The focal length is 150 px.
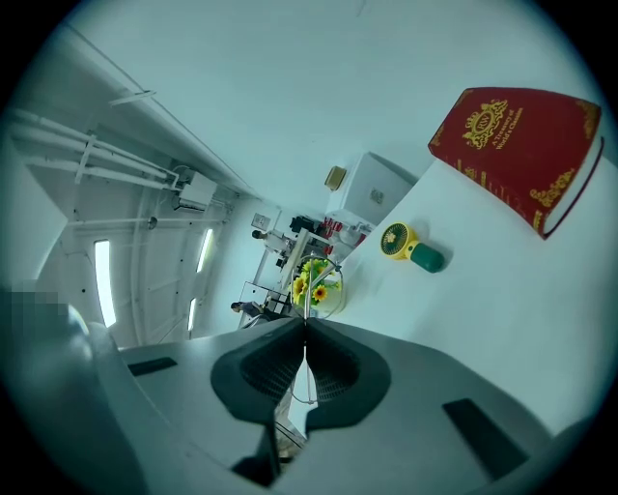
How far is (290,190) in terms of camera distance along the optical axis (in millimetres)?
2075

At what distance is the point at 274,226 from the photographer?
195.82 inches

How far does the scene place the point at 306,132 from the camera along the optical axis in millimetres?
600

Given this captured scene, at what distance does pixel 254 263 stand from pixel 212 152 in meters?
3.945

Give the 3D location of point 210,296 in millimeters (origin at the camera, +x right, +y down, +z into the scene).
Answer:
(-3512, 1794, 4586)

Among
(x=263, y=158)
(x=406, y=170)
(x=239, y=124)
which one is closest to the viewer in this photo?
(x=406, y=170)

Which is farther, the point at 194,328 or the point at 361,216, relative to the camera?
the point at 194,328

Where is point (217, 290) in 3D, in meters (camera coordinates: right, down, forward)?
(-3.221, 1.562, 4.628)

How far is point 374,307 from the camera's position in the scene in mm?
307

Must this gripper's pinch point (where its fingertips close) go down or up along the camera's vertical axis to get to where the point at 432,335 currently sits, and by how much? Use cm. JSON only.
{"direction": "down", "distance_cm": 7.8}

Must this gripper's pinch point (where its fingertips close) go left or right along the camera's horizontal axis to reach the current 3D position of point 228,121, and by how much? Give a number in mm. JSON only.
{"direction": "left", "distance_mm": 474}

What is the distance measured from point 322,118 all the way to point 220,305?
19.209 feet

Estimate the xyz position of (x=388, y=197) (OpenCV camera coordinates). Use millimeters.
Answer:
(365, -222, 601)

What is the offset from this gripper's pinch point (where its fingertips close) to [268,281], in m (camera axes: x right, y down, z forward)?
(-1.366, 1.174, 4.838)

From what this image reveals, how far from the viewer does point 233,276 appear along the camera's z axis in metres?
4.723

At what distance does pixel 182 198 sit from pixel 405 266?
10.194 feet

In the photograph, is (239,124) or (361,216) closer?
(361,216)

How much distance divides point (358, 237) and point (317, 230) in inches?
119.34

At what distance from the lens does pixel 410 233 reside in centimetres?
24.5

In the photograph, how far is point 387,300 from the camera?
278 millimetres

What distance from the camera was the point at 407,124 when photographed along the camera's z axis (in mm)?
320

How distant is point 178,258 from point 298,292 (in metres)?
4.376

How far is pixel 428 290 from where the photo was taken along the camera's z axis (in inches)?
7.78

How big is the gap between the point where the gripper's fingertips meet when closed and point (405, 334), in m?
0.220

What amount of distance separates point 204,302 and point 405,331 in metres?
6.200

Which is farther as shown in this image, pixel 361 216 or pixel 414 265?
pixel 361 216

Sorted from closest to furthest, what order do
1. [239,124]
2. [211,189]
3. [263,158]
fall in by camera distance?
[239,124] → [263,158] → [211,189]
